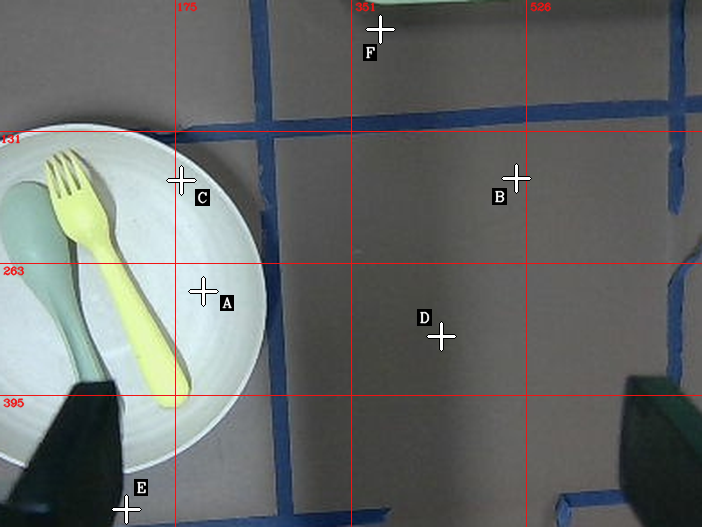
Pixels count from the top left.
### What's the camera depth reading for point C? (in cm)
Roughly 46.4 centimetres

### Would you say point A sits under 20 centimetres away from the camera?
No

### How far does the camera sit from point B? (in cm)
Roughly 48.9 centimetres

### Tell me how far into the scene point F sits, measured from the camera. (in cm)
Roughly 46.4 centimetres

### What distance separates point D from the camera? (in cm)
Roughly 50.5 centimetres

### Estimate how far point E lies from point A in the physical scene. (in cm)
Roughly 14.4 centimetres

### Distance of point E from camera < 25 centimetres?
No

